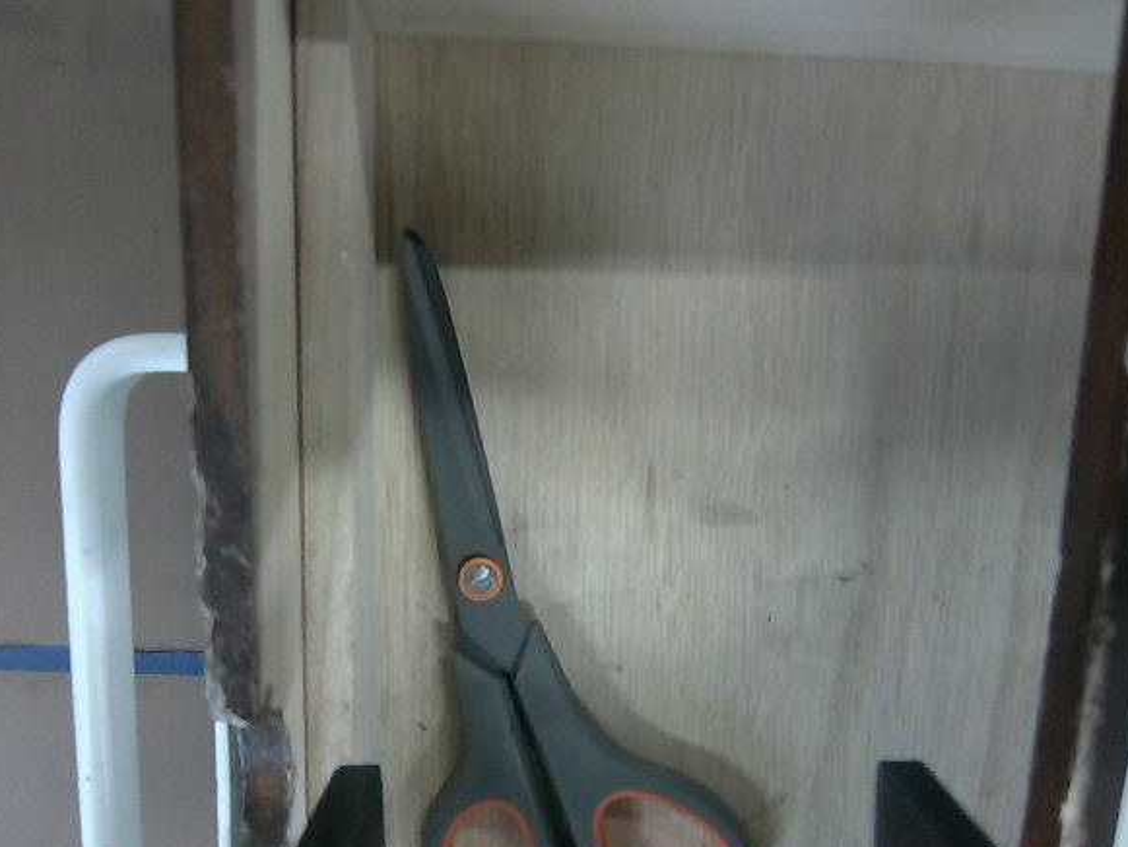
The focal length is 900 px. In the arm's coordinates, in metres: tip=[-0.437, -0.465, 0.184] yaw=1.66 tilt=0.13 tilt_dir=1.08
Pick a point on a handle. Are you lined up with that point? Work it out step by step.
Handle: pixel (595, 776)
Where the gripper would land: (575, 655)
Gap right in the picture ~ 0.003 m
Gap up in the picture ~ -0.028 m
Picture right, in the arm's axes = (cos(yaw), sin(yaw)) = (cos(1.66), sin(1.66)) = (-0.089, 0.996)
Picture up, in the arm's axes = (-sin(yaw), cos(yaw)) = (-0.996, -0.089)
Move = gap right * picture right + gap up * picture up = 0.003 * (-0.089, 0.996) + (-0.028) * (-0.996, -0.089) = (0.028, 0.005) m
New position = tip + move = (-0.437, -0.465) + (0.028, 0.005) = (-0.409, -0.460) m
Distance to move = sqrt(0.028**2 + 0.005**2) = 0.028 m
Lined up (within 0.02 m)? 0.028 >= 0.02, so no
